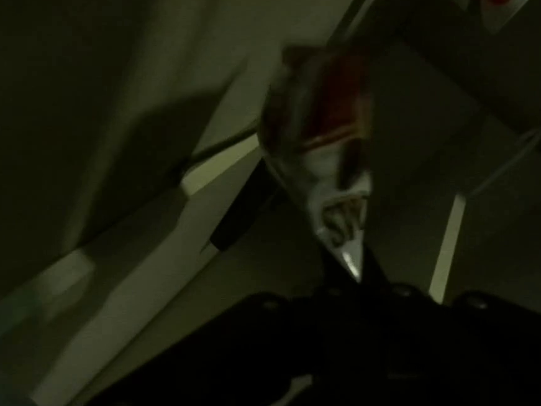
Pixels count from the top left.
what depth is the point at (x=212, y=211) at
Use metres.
~0.402 m
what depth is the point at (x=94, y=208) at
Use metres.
~0.218 m
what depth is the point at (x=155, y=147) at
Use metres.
~0.224 m
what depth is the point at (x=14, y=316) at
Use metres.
~0.192 m
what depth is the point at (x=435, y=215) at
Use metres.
~0.490 m
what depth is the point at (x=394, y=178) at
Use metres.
~0.797 m
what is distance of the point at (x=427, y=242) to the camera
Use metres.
~0.444 m
